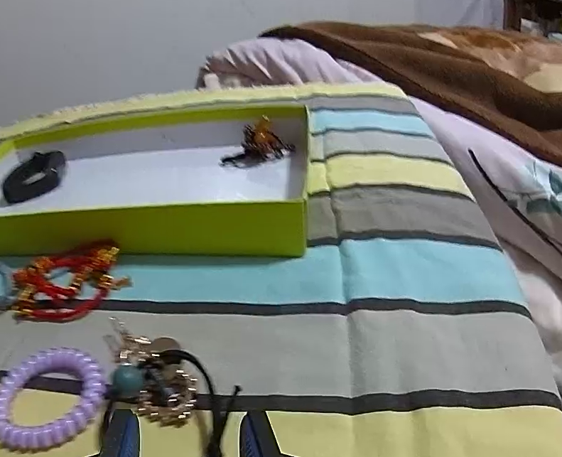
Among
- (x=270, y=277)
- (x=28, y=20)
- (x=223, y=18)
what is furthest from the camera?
(x=223, y=18)

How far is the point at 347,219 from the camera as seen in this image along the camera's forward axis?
253 millimetres

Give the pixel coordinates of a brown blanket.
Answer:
(545,100)

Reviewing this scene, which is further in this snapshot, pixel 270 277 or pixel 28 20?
pixel 28 20

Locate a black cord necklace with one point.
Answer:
[165, 384]

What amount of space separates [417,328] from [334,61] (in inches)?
21.17

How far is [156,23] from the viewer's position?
1.266 metres

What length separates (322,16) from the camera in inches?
60.01

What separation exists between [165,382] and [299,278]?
8.7cm

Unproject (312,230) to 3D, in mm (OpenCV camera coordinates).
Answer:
(18, 1, 250)

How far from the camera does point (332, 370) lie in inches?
6.66

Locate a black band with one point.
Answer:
(33, 178)

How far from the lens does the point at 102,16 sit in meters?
1.172

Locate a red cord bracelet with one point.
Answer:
(69, 281)

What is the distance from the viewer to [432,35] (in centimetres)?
78.2

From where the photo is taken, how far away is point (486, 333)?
18.0 centimetres

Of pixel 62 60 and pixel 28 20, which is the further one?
pixel 62 60

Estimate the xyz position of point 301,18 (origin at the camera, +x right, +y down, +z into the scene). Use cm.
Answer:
(11.0, -77.6, 149.0)

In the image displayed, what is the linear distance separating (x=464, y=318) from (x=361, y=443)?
0.081 meters

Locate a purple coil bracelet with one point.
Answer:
[76, 416]

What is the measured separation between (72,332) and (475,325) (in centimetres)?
19.2

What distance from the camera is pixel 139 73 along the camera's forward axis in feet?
4.323

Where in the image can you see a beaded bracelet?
(261, 143)
